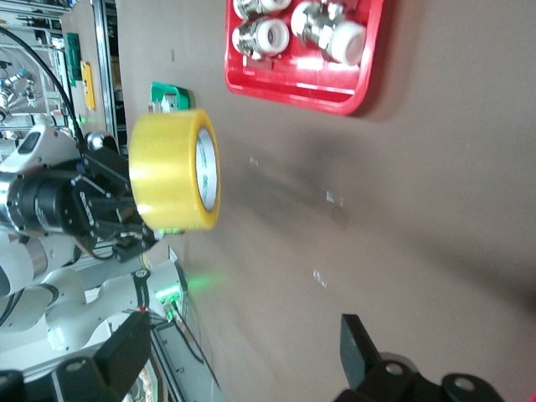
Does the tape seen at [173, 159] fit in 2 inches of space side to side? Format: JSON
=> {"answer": false}
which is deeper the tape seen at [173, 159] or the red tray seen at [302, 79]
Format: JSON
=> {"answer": "red tray"}
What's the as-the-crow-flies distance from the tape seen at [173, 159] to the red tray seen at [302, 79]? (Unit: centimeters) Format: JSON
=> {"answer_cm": 27.8}
